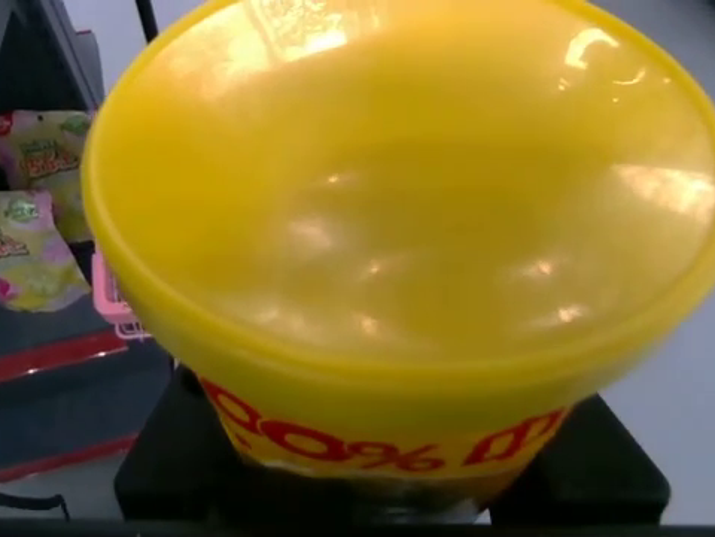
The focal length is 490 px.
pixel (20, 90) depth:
637 mm
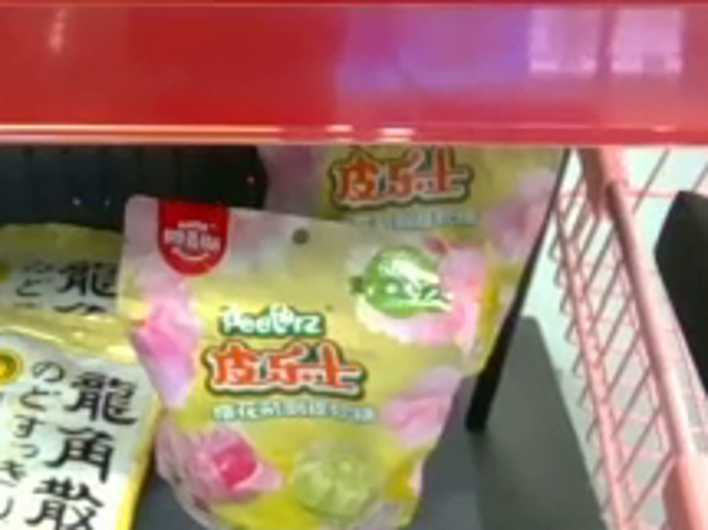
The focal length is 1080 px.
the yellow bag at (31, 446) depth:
603 mm
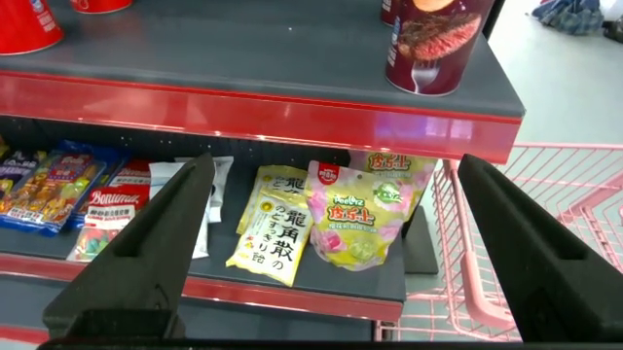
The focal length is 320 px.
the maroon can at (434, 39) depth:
235 mm
